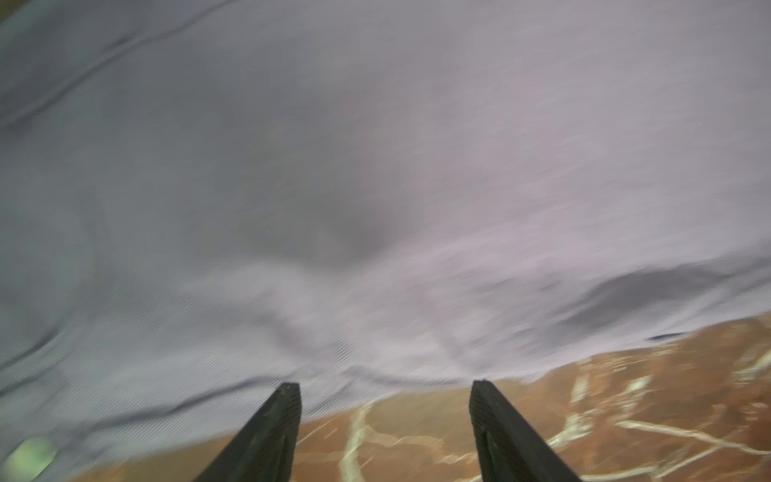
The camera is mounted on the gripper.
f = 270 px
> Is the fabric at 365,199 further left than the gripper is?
yep
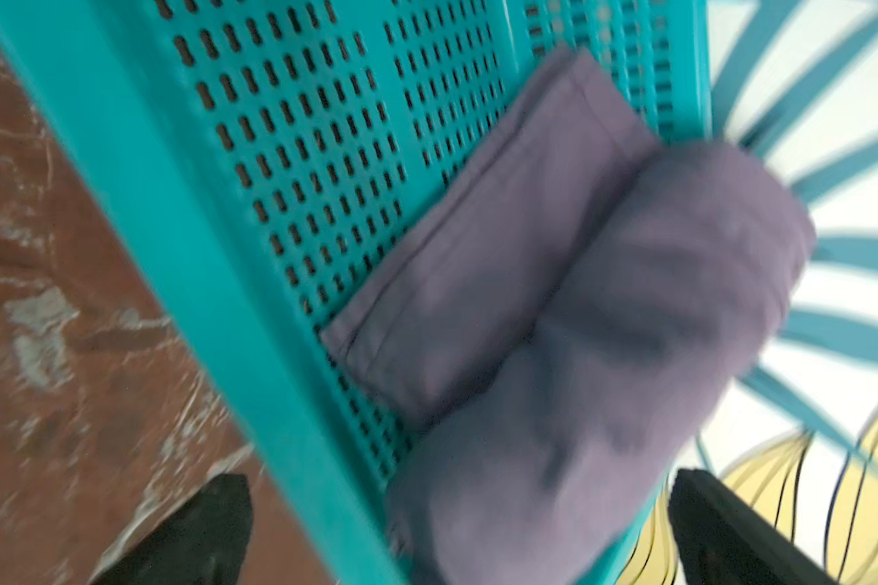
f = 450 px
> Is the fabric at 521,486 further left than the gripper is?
nope
